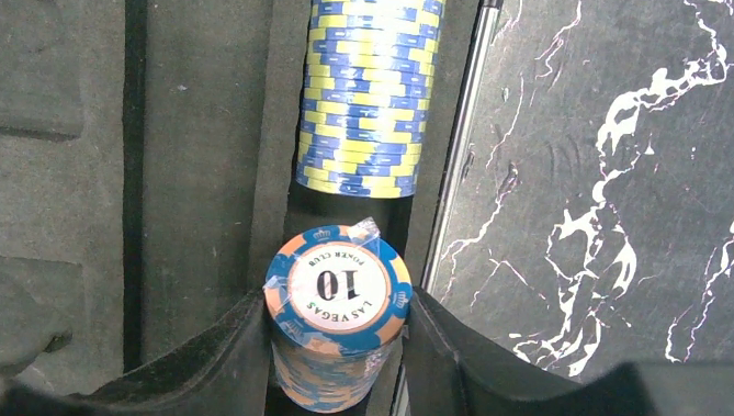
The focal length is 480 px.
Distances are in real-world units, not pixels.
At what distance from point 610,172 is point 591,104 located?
0.034 m

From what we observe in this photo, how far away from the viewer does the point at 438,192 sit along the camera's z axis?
0.539ft

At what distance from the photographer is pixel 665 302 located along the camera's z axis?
25.5cm

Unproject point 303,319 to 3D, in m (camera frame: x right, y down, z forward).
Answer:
(-0.017, 0.029, 0.123)

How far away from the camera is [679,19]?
8.35 inches

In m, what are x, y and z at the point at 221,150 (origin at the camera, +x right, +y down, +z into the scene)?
(-0.052, -0.020, 0.167)

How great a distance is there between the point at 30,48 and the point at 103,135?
42 mm

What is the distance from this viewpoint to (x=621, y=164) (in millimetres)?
228

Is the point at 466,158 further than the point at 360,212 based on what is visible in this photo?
Yes

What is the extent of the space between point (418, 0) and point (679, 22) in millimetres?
147

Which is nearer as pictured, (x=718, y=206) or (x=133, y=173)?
(x=133, y=173)

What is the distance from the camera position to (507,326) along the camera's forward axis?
245 mm

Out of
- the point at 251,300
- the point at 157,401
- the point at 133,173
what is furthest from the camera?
the point at 133,173

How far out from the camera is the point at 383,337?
0.408ft

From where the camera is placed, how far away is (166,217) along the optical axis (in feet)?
0.559

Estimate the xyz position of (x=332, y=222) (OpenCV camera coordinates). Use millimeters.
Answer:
(-12, 5, 164)

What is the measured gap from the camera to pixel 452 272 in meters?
0.232

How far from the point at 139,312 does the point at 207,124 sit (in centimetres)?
7.7

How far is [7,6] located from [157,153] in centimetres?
6.2

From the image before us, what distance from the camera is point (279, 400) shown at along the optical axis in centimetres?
18.1

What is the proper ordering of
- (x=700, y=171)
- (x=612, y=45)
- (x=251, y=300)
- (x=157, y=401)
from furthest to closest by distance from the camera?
(x=700, y=171) > (x=612, y=45) > (x=251, y=300) > (x=157, y=401)

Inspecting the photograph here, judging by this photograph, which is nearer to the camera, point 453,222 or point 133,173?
point 133,173

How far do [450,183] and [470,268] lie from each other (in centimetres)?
8.3
